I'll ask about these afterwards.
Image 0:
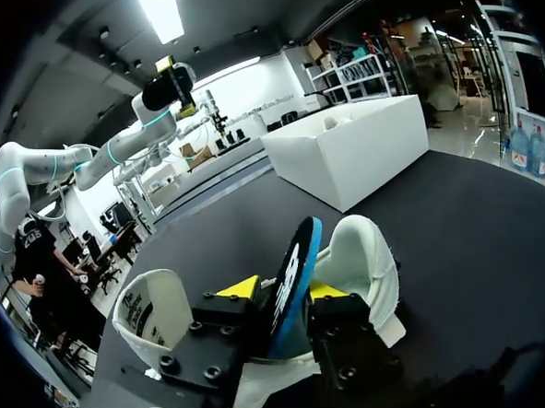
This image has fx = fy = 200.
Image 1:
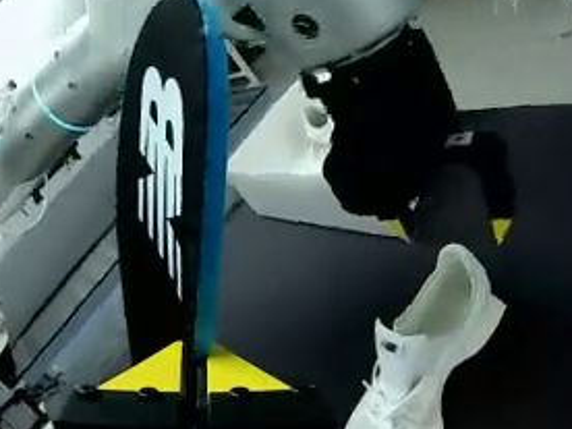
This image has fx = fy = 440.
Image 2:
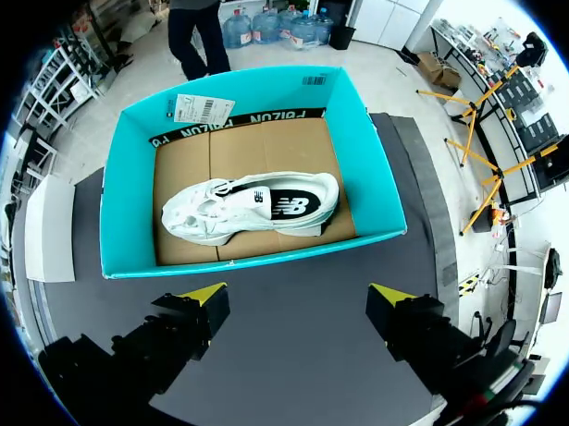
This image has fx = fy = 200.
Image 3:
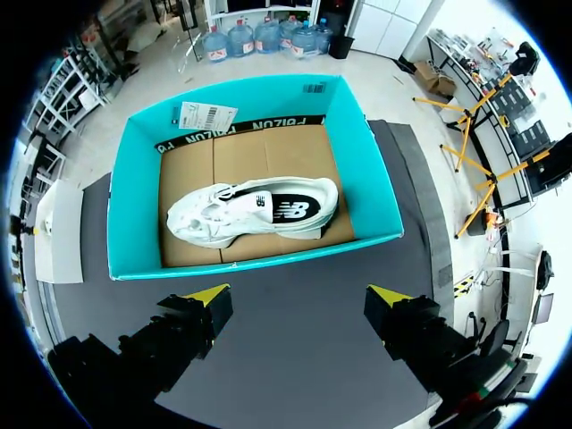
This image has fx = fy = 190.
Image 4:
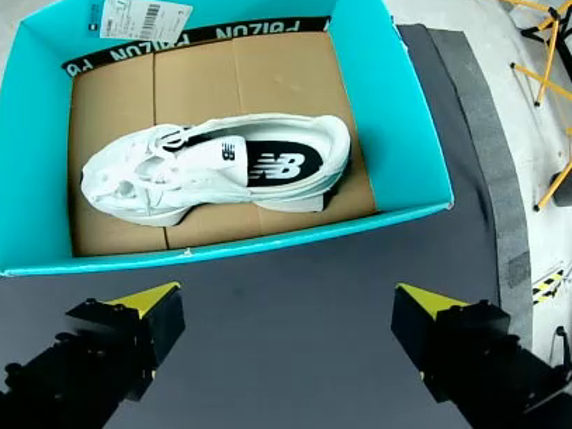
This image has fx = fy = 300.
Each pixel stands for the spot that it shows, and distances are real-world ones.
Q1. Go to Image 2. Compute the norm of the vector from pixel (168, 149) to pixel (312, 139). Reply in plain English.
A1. It's about 31.7 cm.

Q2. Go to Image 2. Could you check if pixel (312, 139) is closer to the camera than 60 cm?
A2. Yes.

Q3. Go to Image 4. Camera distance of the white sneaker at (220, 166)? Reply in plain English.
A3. 25.1 cm from the camera.

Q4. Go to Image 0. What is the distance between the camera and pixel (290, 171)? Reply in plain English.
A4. 49.1 cm, roughly.

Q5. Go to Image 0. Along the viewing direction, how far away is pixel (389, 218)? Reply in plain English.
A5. I'd say 25.4 cm.

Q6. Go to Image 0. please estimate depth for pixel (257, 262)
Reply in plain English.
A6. Close to 31.6 cm.

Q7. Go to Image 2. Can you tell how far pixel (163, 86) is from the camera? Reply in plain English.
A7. That's 137.3 cm.

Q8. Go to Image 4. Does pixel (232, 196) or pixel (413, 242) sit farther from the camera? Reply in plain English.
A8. Pixel (413, 242), I'd say.

